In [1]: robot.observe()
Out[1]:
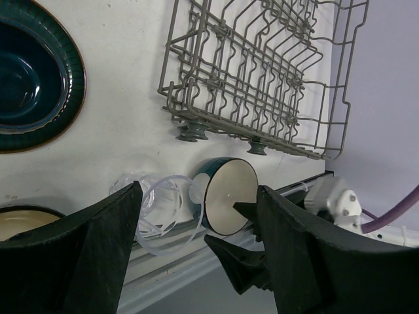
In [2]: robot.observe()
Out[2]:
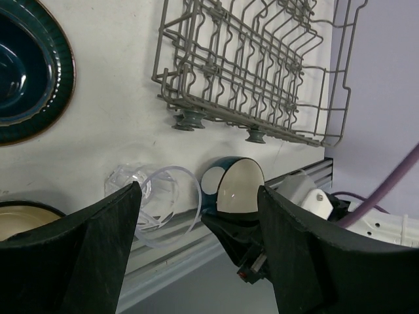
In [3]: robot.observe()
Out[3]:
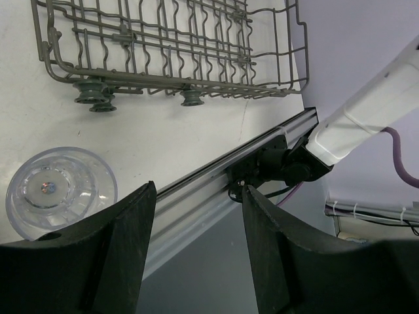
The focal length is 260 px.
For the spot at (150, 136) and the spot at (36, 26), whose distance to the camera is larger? spot at (150, 136)
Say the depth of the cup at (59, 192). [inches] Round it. 11
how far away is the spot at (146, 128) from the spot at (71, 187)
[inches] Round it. 5
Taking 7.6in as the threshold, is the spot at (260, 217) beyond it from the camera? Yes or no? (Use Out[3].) No
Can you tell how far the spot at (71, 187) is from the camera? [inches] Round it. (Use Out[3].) 12
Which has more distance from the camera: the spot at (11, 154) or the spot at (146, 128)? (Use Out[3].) spot at (146, 128)
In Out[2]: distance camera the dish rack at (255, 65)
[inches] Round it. 18
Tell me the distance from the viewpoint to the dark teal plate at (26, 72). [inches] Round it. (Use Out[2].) 9
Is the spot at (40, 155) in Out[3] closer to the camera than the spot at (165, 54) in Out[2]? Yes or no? Yes
